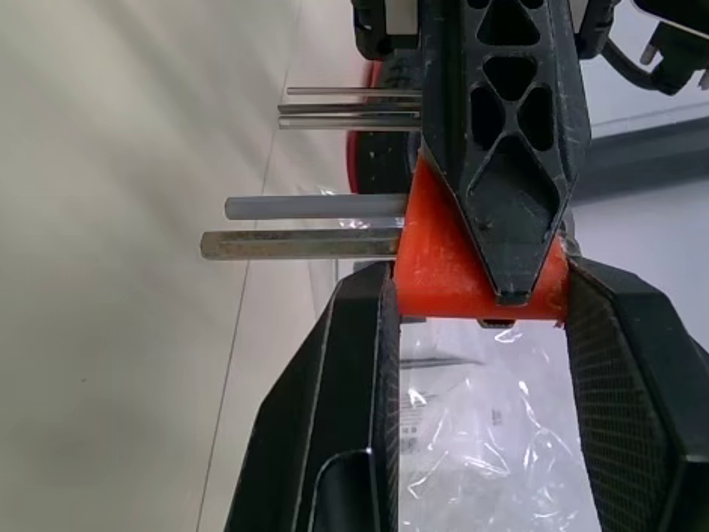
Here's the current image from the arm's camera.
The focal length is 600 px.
- foreground pick, the spot at (285, 377) vs the hex key holder at (477, 261): The spot at (285, 377)
- depth of the spot at (239, 339): 12 in
- measured depth of the spot at (41, 59): 8 in
- depth of the spot at (49, 12): 8 in
